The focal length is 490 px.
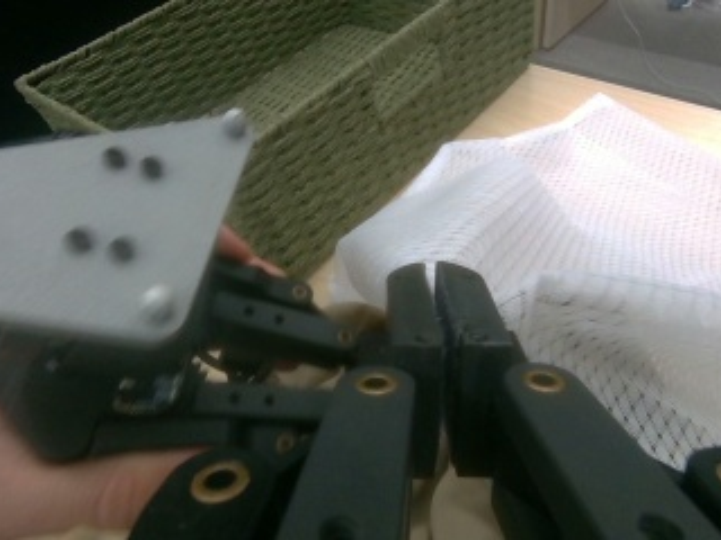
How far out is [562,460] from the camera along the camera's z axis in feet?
0.218

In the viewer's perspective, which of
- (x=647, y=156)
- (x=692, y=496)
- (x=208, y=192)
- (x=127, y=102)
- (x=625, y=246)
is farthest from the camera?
(x=127, y=102)

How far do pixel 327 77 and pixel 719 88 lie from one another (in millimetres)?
1485

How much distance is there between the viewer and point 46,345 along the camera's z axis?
3.93 inches

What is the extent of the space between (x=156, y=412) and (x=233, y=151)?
0.063 m

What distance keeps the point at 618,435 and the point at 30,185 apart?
95mm

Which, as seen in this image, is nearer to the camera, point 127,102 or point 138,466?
point 138,466

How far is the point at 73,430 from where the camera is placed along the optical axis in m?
0.099

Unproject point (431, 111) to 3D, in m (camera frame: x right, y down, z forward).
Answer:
(0.059, -0.130, 0.398)

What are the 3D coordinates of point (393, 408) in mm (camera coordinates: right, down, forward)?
(5, 23, 80)

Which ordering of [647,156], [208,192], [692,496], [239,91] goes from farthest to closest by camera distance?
[239,91]
[647,156]
[208,192]
[692,496]

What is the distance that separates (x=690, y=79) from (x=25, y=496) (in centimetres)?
188.3

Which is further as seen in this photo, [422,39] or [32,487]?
[422,39]

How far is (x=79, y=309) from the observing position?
2.80 inches

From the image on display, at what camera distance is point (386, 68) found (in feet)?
1.114

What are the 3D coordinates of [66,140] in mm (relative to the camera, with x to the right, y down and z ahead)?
(-47, -21, 80)

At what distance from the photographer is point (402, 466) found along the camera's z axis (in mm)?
68

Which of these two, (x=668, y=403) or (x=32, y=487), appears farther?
(x=668, y=403)

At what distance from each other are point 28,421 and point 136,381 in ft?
0.067

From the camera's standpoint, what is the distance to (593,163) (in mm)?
382

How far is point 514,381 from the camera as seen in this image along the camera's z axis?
8.5 cm

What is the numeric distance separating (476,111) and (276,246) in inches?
9.42

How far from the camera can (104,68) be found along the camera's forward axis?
1.439 feet
